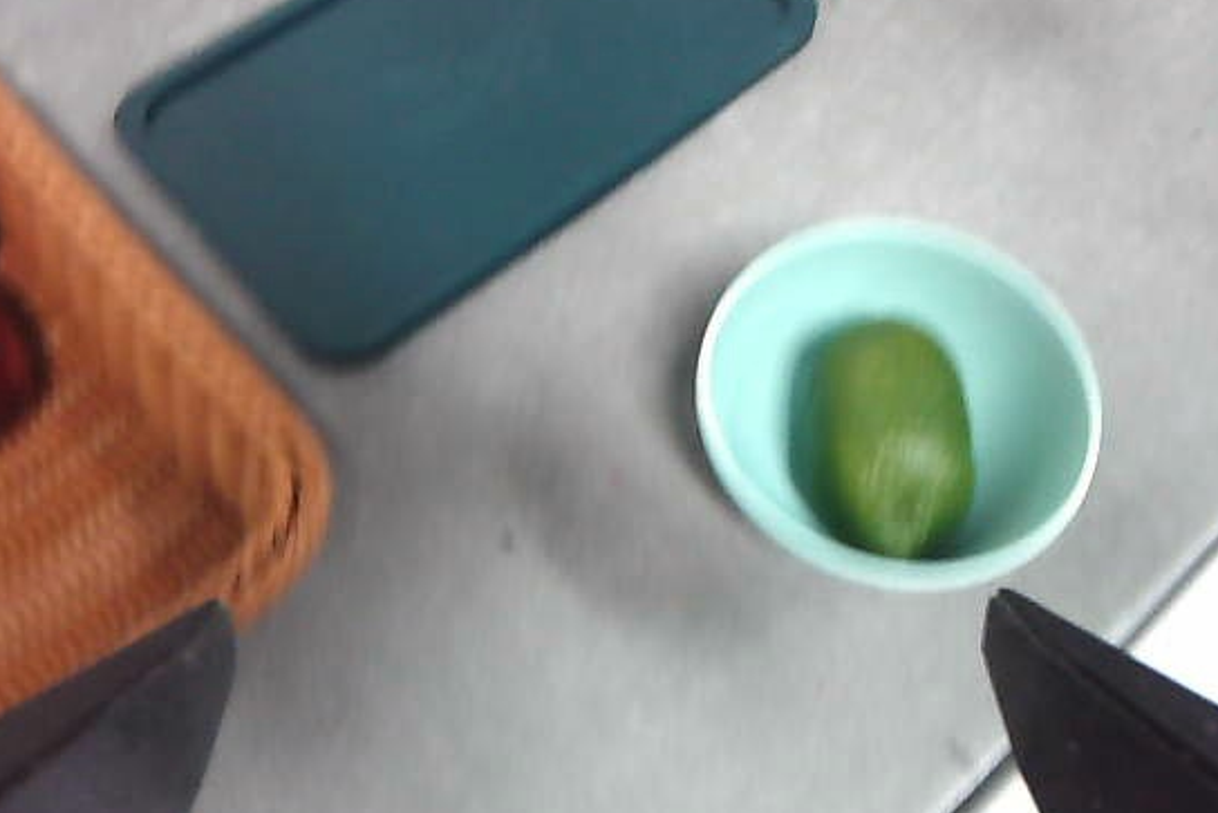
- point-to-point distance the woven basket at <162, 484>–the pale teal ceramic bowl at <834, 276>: 238mm
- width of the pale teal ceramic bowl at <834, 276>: 121mm
